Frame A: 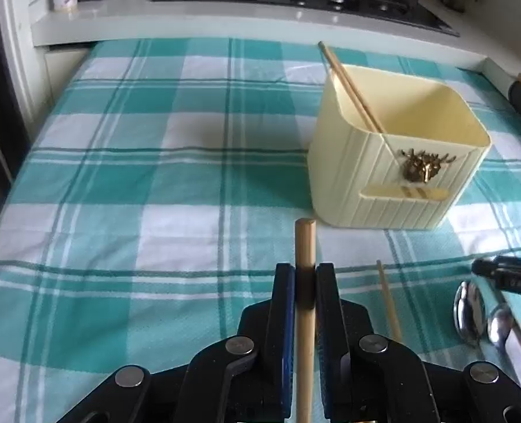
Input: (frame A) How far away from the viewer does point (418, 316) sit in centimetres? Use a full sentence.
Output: Measured from the camera, point (418, 316) is 30.6 centimetres away.
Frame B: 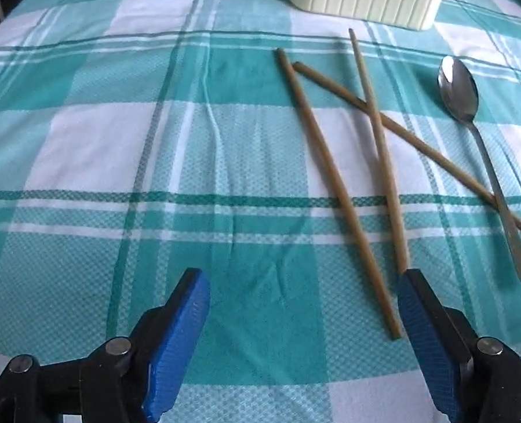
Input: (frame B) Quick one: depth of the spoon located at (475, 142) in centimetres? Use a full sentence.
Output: The camera sees the spoon located at (475, 142) at a depth of 23.2 centimetres.
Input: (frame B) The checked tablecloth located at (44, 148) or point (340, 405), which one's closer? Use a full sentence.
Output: Looking at point (340, 405) and the checked tablecloth located at (44, 148), what sits nearer the lens is point (340, 405).
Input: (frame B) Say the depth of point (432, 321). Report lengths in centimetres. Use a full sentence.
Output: The camera's distance to point (432, 321) comes out to 8.4 centimetres.
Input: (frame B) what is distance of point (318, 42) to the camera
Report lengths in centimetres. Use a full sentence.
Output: The estimated depth of point (318, 42) from the camera is 28.6 centimetres.
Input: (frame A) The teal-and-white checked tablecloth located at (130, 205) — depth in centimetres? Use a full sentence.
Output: From where the picture was taken, the teal-and-white checked tablecloth located at (130, 205) is about 36.5 centimetres away.
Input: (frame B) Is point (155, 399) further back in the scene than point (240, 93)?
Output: No.
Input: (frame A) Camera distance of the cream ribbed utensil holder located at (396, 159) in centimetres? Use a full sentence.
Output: The distance from the camera to the cream ribbed utensil holder located at (396, 159) is 29.8 centimetres.
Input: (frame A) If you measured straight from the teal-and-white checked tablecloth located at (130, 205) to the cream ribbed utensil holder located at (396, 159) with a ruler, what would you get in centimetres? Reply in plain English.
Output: Straight-line distance, the teal-and-white checked tablecloth located at (130, 205) to the cream ribbed utensil holder located at (396, 159): 27.1 centimetres.
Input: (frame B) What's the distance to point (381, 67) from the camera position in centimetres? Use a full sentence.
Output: The camera's distance to point (381, 67) comes out to 27.2 centimetres.
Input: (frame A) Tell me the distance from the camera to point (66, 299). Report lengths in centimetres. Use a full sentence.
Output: Looking through the camera, point (66, 299) is about 28.7 centimetres away.
